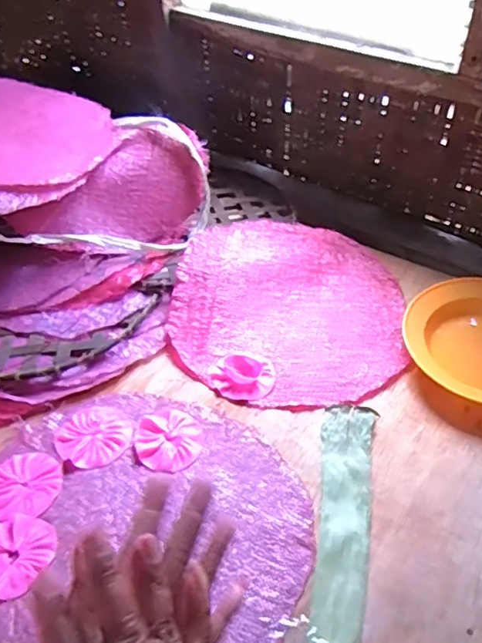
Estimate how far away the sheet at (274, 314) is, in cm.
77.4
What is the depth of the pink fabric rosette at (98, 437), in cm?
62.8
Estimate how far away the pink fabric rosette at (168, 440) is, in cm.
62.9
